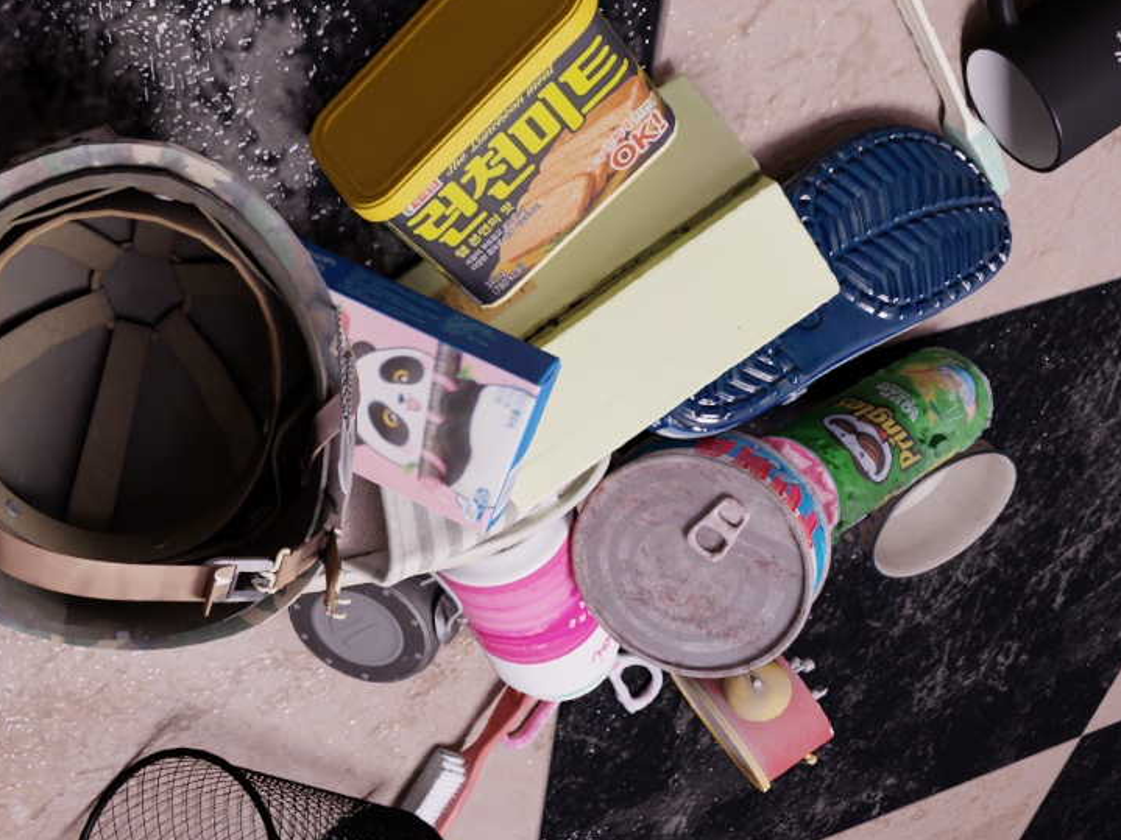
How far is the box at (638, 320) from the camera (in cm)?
68.3
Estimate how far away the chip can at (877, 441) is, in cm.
84.6
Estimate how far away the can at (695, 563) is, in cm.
76.9
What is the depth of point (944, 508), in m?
0.958
